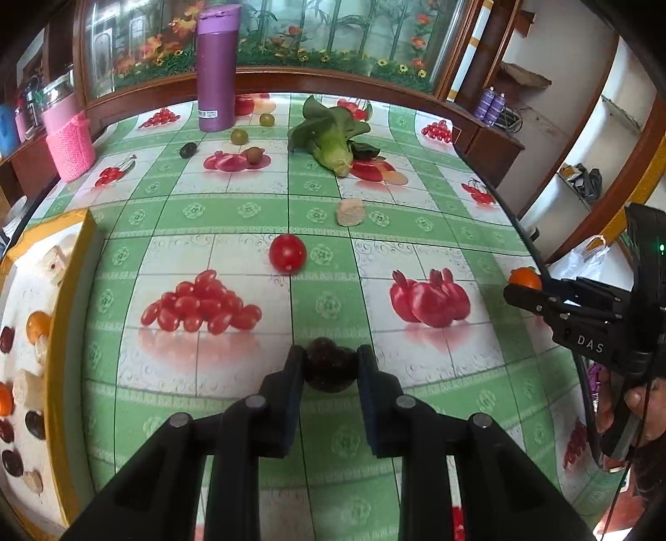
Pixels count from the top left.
Question: Suppose the photo is turned upside down. Does the red fruit at (x=287, y=252) end up nearer the bottom than the dark fruit at (x=331, y=367)?
Answer: yes

Question: To push the dark fruit at (x=331, y=367) away from the small orange at (x=525, y=276), which side of the dark fruit at (x=331, y=367) does my hand go on, left or right, from the camera's view?
Answer: right

Question: After a horizontal mirror of the image, is the small orange at (x=525, y=276) found to the right or left of the red fruit at (x=287, y=252)?
Answer: left

Question: Scanning sideways across the image, starting from which edge, left or right, would the purple bottle at (x=211, y=106) turn up sooner?
Answer: left

